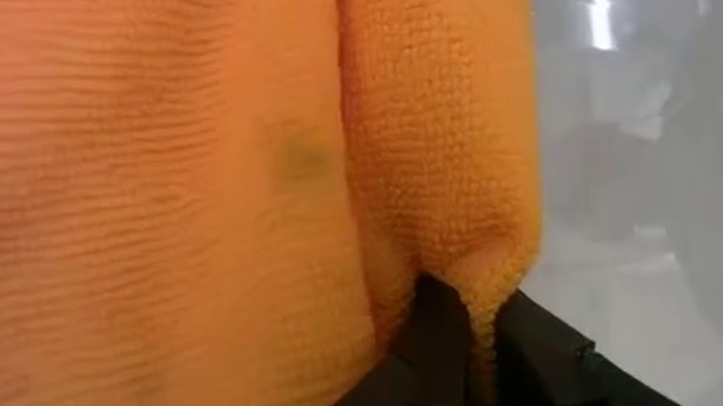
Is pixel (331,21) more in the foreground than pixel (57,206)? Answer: No
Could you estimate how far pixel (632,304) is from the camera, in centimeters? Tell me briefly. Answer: 14.4 cm.
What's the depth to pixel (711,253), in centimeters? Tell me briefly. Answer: Close to 16.2 cm.
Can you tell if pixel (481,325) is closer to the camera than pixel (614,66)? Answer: Yes
